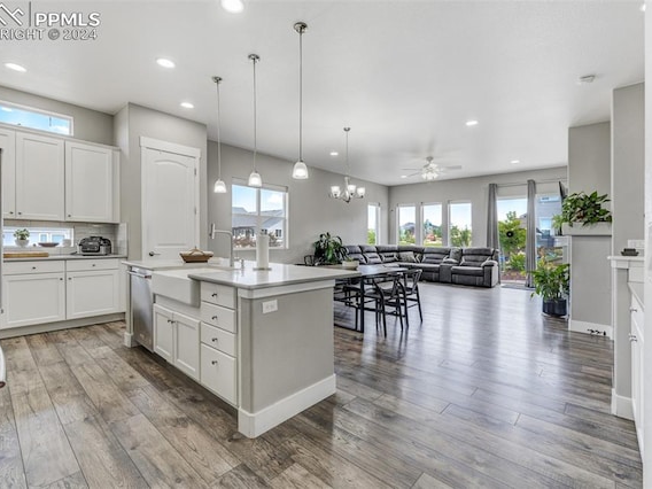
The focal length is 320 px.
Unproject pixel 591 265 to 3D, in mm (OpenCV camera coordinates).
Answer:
(3491, 280, 4192)

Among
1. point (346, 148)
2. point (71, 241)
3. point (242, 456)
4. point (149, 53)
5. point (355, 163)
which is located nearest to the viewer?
point (242, 456)

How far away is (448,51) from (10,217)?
5.23 meters

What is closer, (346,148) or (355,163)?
(346,148)

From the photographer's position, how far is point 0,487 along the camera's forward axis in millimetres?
1568

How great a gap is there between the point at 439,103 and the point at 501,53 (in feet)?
3.92

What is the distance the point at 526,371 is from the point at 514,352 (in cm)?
49

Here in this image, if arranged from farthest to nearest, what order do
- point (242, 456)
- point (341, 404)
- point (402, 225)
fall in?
point (402, 225) → point (341, 404) → point (242, 456)

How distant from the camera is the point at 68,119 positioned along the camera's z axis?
14.5ft

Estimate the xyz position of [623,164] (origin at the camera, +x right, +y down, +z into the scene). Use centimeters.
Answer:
(314, -84, 336)

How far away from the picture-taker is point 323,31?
2774 millimetres

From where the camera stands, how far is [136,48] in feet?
10.0

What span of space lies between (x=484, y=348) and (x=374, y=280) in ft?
5.19

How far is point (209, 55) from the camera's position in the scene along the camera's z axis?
3.15m

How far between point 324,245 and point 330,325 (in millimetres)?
5611

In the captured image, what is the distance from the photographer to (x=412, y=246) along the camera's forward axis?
10.0 meters

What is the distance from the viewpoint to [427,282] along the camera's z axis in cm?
879

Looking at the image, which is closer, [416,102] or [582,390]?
[582,390]

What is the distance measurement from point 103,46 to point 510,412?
4.67 meters

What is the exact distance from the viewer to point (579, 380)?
2772 millimetres

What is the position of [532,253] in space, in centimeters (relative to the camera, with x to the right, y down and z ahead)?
(538, 23, 833)

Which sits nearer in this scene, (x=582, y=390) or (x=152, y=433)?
(x=152, y=433)

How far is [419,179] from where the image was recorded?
31.3 feet
